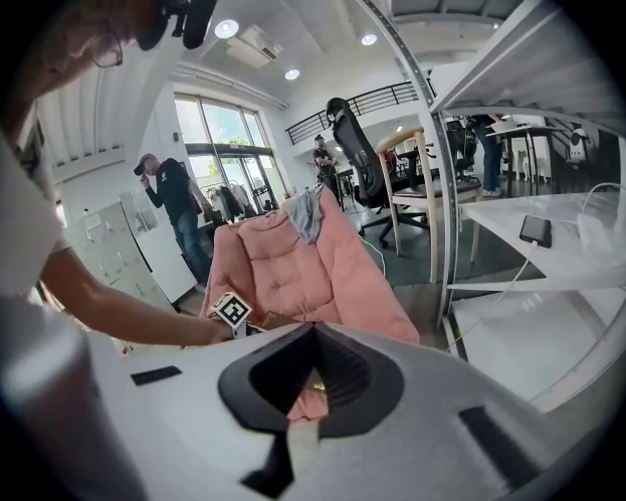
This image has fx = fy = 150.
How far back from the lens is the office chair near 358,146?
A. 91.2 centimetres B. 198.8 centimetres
A. 91.2 centimetres
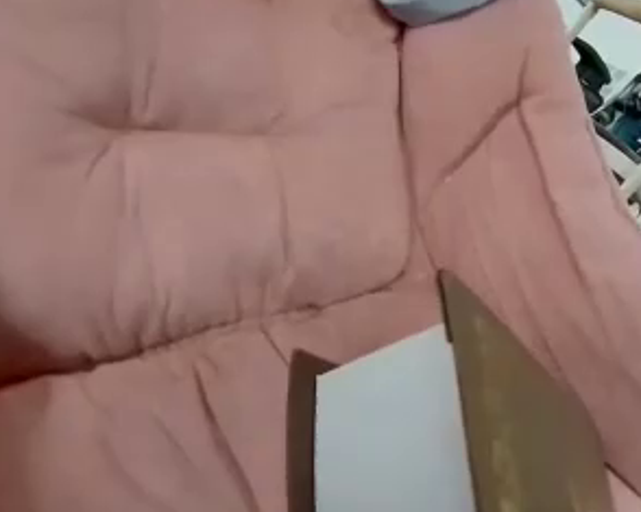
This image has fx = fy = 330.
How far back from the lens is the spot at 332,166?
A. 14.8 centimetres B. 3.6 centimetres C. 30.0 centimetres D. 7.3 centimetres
C. 30.0 centimetres
